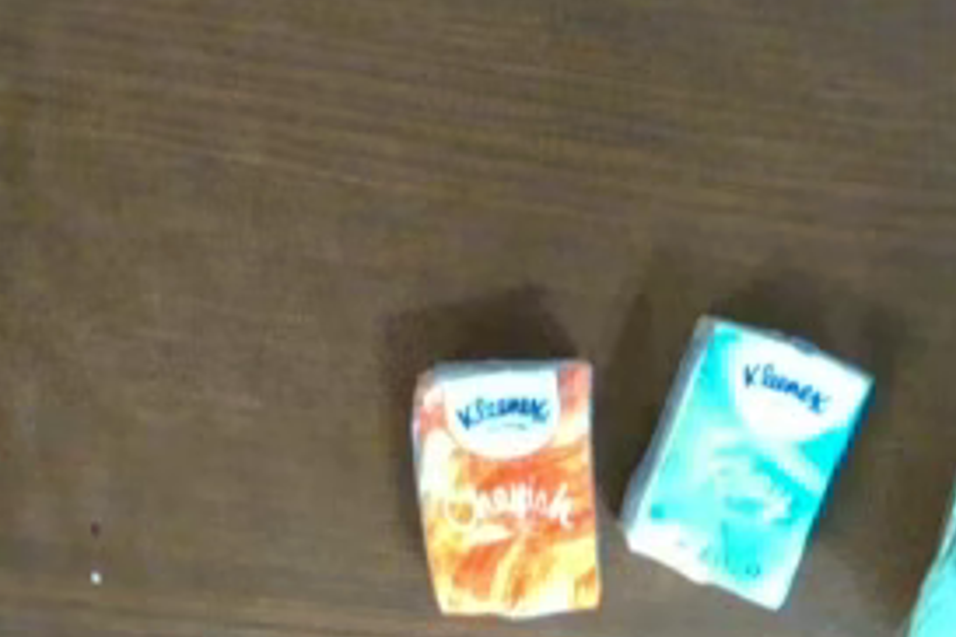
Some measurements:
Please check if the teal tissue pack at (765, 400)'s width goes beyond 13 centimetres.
No.
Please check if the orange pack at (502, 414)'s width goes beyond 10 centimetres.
No.
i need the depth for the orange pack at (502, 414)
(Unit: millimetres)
About 345 millimetres.
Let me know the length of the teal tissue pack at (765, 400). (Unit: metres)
I'd put the teal tissue pack at (765, 400) at 0.078 metres.
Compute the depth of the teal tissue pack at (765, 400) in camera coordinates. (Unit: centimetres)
The camera is 33.8 centimetres from the teal tissue pack at (765, 400).
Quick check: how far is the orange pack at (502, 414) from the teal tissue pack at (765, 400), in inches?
About 3.1 inches, straight-line.
